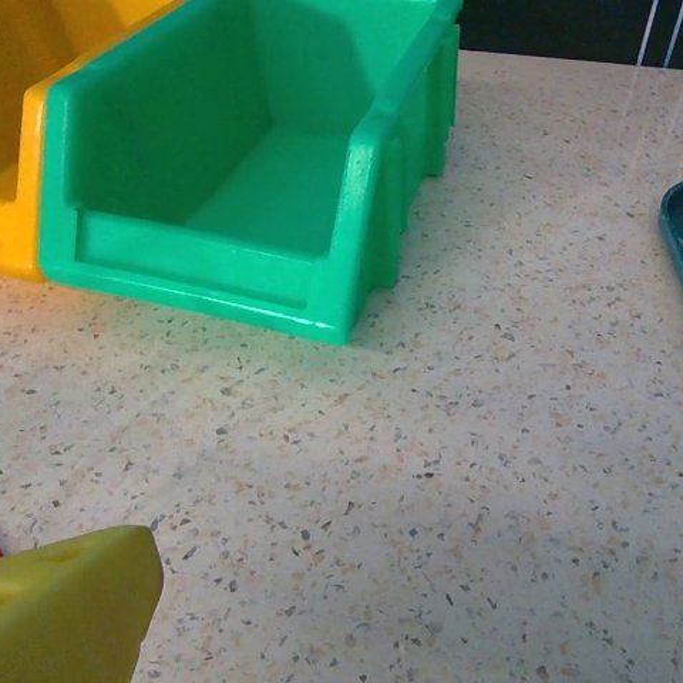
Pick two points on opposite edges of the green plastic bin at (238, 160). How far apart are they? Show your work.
Physical span ≈ 17.5 cm
Edges: (44, 153), (436, 173)
Apparent span = sqrt((436 - 44)^2 + (173 - 153)^2) = 393 px
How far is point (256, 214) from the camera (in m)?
0.273
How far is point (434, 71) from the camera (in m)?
0.235
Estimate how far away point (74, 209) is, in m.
0.197
